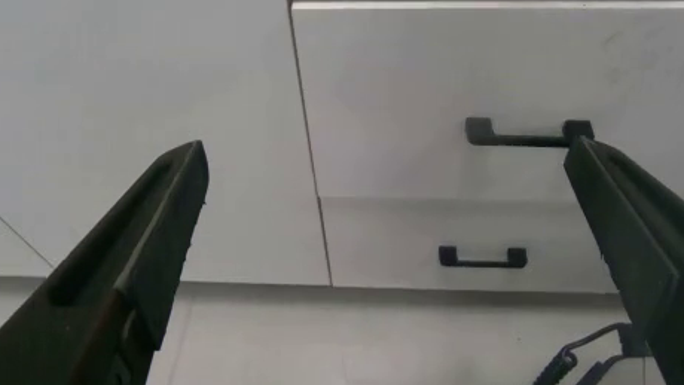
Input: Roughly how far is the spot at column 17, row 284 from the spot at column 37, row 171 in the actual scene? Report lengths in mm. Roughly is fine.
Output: ~400mm
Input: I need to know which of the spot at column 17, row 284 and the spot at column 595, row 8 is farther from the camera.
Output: the spot at column 17, row 284
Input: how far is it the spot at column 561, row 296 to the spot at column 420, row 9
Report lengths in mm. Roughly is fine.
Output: ~574mm
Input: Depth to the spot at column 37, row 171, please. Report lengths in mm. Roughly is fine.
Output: ~512mm
